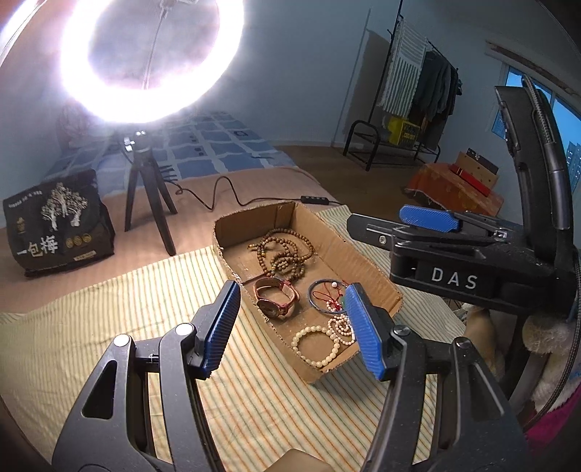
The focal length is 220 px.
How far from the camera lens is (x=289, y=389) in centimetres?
21.0

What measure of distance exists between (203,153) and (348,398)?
76.5 cm

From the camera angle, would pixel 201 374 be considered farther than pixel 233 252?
No

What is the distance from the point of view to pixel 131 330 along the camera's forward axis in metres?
0.211

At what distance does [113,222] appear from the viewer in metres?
0.351

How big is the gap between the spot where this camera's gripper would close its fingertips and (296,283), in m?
0.207

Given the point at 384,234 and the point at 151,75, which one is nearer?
the point at 384,234

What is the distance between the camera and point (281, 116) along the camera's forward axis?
1.671 metres

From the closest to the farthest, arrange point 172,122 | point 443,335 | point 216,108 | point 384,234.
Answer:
point 384,234
point 443,335
point 172,122
point 216,108

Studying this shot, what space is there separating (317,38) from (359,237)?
1921mm

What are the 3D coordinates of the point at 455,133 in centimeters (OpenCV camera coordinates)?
(199.0, -116.3, 197.9)

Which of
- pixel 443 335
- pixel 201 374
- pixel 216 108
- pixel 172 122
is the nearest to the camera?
pixel 201 374

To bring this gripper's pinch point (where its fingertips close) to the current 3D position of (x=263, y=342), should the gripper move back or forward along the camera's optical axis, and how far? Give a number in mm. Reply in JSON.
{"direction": "forward", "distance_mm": 120}

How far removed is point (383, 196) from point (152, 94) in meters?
1.469

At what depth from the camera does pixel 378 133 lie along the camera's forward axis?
158.1 centimetres

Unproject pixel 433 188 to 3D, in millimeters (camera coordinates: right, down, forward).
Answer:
(1023, -293, 1353)

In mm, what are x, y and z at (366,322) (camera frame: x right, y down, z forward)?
(31, 39, 83)

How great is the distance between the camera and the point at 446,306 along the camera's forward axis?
0.352 m

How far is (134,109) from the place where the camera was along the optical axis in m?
0.210

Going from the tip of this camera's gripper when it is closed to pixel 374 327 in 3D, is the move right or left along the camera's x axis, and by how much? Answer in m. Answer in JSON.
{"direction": "right", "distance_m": 0.034}

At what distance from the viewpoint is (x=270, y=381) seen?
21.3cm

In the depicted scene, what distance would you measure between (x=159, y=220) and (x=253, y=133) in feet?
2.622

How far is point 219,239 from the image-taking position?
1.116 ft

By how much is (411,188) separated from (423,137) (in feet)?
3.315

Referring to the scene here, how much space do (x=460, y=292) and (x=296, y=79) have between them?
187.8 cm

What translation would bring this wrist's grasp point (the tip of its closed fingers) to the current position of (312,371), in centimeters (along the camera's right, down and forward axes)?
(2.1, 10.3, 5.5)

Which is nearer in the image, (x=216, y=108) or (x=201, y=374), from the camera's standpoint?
(x=201, y=374)
